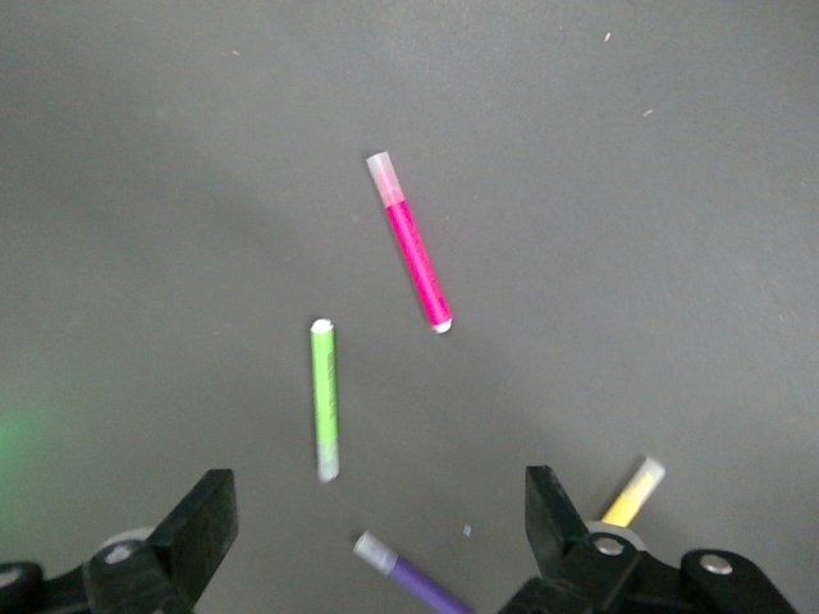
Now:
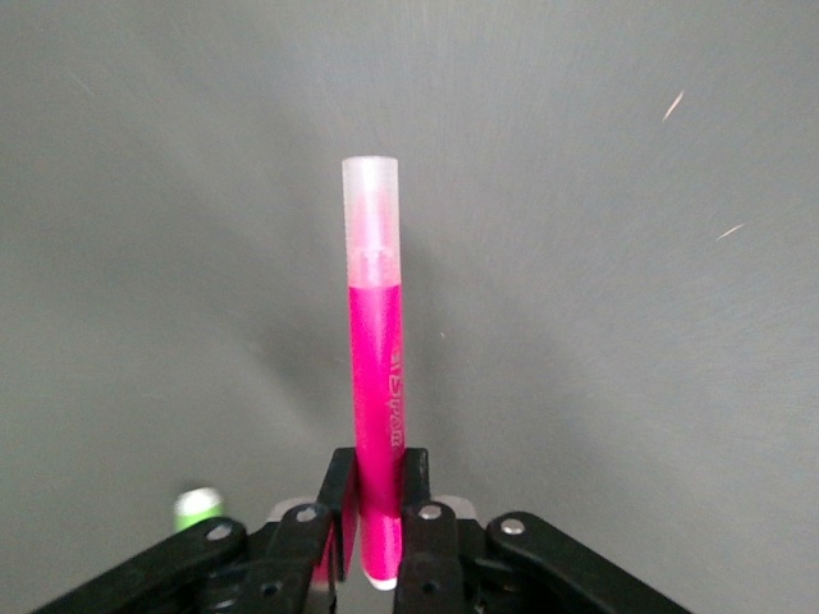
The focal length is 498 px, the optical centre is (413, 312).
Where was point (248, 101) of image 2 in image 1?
[344, 54]
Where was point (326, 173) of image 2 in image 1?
[396, 97]
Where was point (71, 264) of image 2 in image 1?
[227, 174]
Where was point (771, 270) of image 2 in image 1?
[677, 135]
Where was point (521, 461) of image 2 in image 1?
[532, 278]
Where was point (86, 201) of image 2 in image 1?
[237, 130]
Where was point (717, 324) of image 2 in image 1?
[648, 173]
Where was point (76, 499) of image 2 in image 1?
[231, 342]
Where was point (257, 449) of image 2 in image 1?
[357, 290]
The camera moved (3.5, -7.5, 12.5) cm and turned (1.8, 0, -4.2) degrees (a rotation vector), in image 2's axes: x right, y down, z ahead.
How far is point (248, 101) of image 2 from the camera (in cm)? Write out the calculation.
Same point in image 1: (344, 54)
Lens distortion: small
Corrected for the turn = (344, 54) rotated by (-1.8, 0, 4.2) degrees = (363, 69)
Shift in x = 363 - 248 = 115 px
Pixels from centre = 363 - 413 = -50 px
Depth = (focal length * move right - pixels from centre * move ahead) / shift = (498 * 3.5 - (-50) * 12.5) / 115 = (1743 - (-625)) / 115 = 2368 / 115 = 20.6 cm
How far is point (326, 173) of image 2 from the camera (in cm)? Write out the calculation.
Same point in image 1: (396, 97)
Lens distortion: small
Corrected for the turn = (396, 97) rotated by (-1.8, 0, 4.2) degrees = (411, 115)
Shift in x = 411 - 326 = 85 px
Pixels from centre = 411 - 413 = -2 px
Depth = (focal length * move right - pixels from centre * move ahead) / shift = (498 * 3.5 - (-2) * 12.5) / 85 = (1743 - (-25)) / 85 = 1768 / 85 = 20.8 cm
